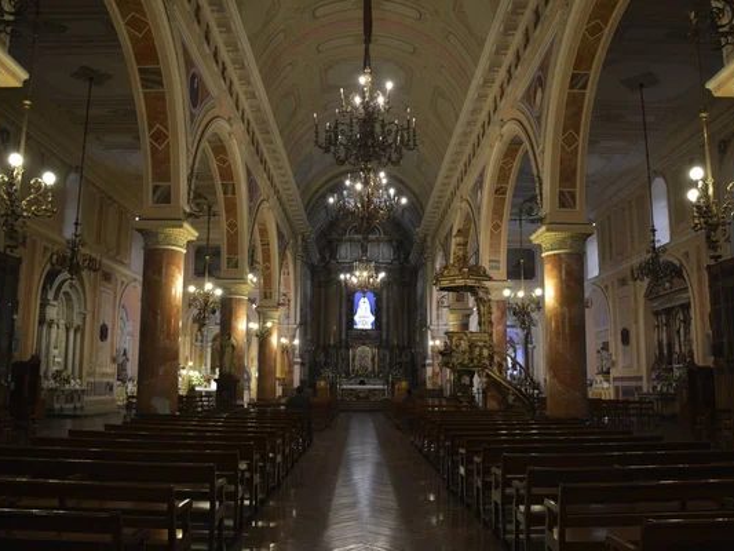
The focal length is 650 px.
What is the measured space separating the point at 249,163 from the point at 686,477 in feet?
47.4

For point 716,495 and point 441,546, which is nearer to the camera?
point 716,495

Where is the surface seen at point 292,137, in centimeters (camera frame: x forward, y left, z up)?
(2194, 250, 465)

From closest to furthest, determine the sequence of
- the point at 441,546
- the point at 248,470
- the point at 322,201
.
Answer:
the point at 441,546
the point at 248,470
the point at 322,201

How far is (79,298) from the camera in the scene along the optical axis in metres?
18.8

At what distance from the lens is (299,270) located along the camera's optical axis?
2993cm

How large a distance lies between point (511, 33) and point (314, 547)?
11248 millimetres

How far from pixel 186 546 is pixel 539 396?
15.9 meters

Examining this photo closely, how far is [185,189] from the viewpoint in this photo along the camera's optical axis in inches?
446

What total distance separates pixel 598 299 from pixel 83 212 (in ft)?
57.1

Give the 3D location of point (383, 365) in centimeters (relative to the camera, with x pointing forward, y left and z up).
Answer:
(3743, -95, -518)

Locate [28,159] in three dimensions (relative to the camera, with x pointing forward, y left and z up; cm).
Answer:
(1566, 809, 278)

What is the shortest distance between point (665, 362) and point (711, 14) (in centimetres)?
1414

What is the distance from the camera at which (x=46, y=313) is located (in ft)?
55.6

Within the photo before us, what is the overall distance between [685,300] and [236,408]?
38.5ft

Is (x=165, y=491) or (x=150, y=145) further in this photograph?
(x=150, y=145)

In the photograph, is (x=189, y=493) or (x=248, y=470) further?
(x=248, y=470)

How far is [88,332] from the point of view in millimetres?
19190

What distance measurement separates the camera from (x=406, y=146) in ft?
41.6

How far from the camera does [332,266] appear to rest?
39.2m

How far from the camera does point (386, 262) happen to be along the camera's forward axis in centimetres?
3946

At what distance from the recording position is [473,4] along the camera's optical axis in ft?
45.8

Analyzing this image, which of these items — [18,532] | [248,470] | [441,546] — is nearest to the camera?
[18,532]
